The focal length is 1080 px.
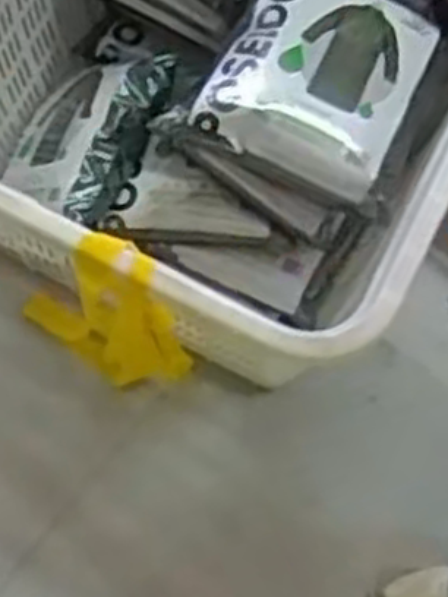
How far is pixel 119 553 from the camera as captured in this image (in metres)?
1.306

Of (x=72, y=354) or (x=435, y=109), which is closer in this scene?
(x=435, y=109)

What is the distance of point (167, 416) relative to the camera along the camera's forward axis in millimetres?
1361

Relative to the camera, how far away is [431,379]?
1.398 m

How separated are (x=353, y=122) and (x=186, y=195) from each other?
0.771 ft

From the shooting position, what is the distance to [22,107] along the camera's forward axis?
4.516 ft

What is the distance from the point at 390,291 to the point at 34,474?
545 millimetres

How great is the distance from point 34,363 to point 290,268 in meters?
0.352

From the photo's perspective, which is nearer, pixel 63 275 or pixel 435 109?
pixel 435 109

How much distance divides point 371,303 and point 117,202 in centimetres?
38.8

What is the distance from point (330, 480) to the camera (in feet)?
4.431

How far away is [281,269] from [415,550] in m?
0.369

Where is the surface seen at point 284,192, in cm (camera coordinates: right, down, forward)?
(6.9, -12.1, 123.3)

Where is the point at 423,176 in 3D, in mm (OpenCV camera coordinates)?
(195, -121, 1072)

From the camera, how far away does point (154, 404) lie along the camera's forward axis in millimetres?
1374

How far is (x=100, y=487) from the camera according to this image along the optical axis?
132.7cm

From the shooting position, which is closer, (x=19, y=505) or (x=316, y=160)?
(x=316, y=160)

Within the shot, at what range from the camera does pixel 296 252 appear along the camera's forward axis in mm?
1301

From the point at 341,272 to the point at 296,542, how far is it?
1.074 ft

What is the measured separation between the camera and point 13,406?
136.6 cm

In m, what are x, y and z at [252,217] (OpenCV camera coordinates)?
(0.034, -0.097, 1.290)
